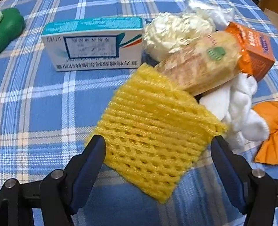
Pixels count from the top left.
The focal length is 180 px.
how far between the orange carton at <256, 49> and the orange rag at <273, 128>
A rough figure will do.
3 in
Camera-to-orange carton at <256, 49> range? A rough figure will do.
5 in
Who is nearer to the camera, point <128, 12> or the orange rag at <273, 128>?
The orange rag at <273, 128>
the blurred snack wrapper at <202, 61> vs point <139, 43>, which is further away
Point <139, 43>
If you measured straight from the blurred snack wrapper at <202, 61> to point <128, 12> with a ruler, what would you get? A rough figure will do.
6 in
Please tell me the depth of point <63, 190> as seen from the camera. A rough figure will do.
3 in
Let me know the depth of point <143, 165>. A rough figure will do.
5 in
